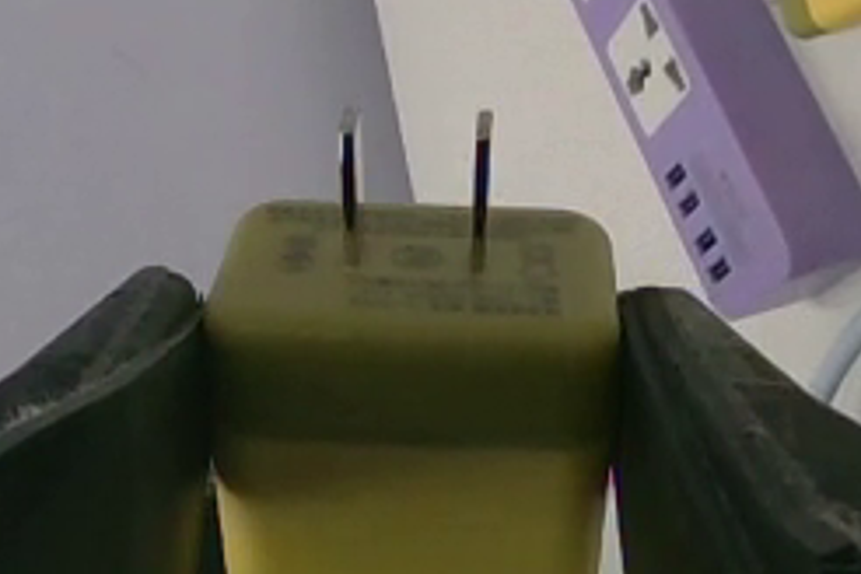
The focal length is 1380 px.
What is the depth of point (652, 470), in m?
0.12
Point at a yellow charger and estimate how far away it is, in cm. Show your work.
Location: (414, 358)
Endpoints: (215, 390), (614, 390)
Apparent size = 614 - 215 = 399 px
Physical size ≈ 3.8 cm
Distance = focal length · physical size / apparent size = 1380 · 3.8 / 399 = 13.1 cm
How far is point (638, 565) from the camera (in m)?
0.13
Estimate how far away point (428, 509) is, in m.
0.14
